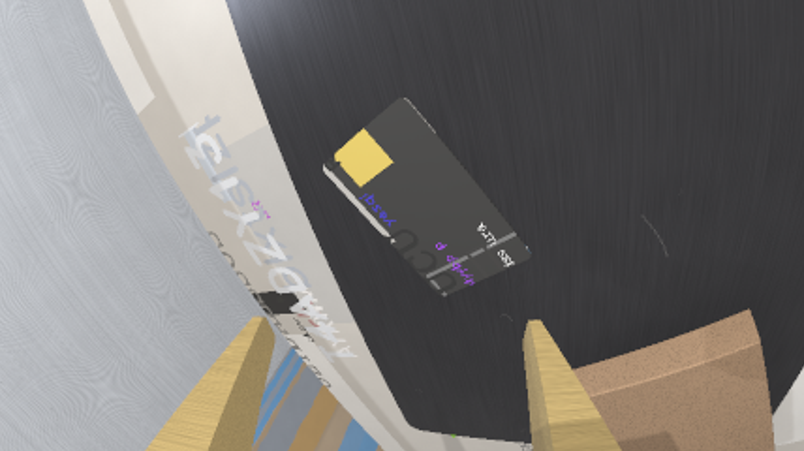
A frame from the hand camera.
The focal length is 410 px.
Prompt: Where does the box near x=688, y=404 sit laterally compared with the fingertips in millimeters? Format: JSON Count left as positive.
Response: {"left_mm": -144}

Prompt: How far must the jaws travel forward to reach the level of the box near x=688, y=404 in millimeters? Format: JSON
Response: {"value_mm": 7}

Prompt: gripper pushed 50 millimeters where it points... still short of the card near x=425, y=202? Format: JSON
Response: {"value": true}

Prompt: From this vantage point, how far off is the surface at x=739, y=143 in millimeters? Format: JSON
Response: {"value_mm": 114}

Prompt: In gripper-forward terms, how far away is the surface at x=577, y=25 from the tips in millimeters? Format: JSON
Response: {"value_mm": 62}

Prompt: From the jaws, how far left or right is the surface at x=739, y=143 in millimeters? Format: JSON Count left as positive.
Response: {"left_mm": -121}

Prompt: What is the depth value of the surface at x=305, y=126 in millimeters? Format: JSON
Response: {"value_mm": 165}

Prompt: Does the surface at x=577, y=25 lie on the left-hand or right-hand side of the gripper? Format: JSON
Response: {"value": "right"}

